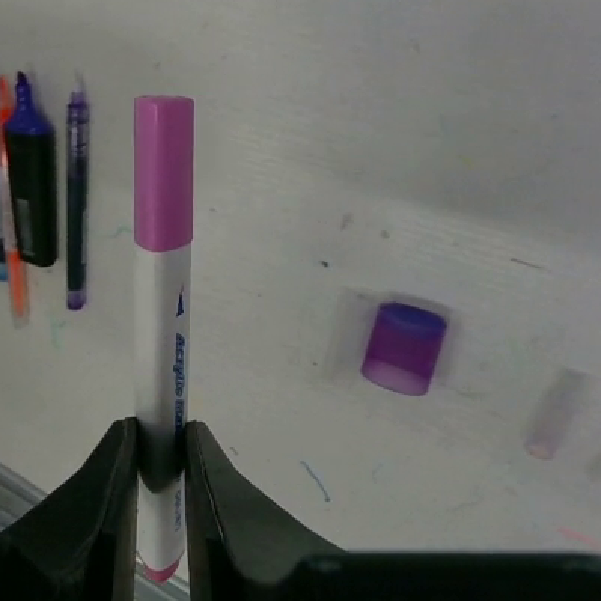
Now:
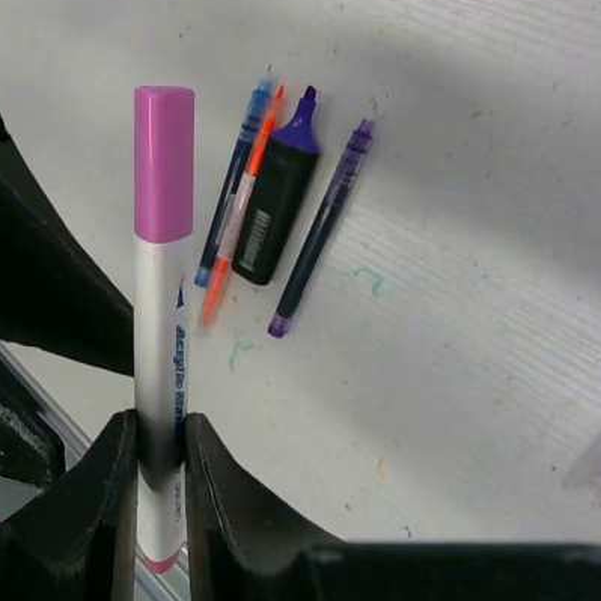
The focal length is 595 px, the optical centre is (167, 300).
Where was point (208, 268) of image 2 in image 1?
[3, 262]
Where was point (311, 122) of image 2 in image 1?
[32, 105]
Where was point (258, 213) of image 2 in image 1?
[18, 201]
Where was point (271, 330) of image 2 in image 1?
[70, 305]
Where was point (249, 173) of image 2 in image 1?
[2, 166]
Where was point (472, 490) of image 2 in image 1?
[266, 400]
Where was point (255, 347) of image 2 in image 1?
[67, 323]
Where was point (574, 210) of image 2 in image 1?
[255, 133]
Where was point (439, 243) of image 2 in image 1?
hidden
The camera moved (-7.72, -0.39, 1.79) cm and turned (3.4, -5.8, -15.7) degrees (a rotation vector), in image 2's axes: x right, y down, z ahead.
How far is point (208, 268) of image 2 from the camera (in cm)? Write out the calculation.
In image 1: (3, 262)
Lens distortion: small
Corrected for the turn = (3, 262) rotated by (-3.4, 5.8, 15.7) degrees = (77, 264)
Shift in x = 77 − 208 = -131 px
Pixels from centre = 77 − 167 = -90 px
Depth = (focal length × move right − pixels from centre × move ahead) / shift = (595 × (-7.72) − (-90) × 1.79) / (-131) = (-4593.4 − (-161.1)) / (-131) = -4432.3 / (-131) = 33.8 cm
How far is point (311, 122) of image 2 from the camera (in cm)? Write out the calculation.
In image 1: (32, 105)
Lens distortion: small
Corrected for the turn = (32, 105) rotated by (-3.4, 5.8, 15.7) degrees = (146, 125)
Shift in x = 146 − 311 = -165 px
Pixels from centre = 146 − 167 = -21 px
Depth = (focal length × move right − pixels from centre × move ahead) / shift = (595 × (-7.72) − (-21) × 1.79) / (-165) = (-4593.4 − (-37.59)) / (-165) = -4555.81 / (-165) = 27.6 cm
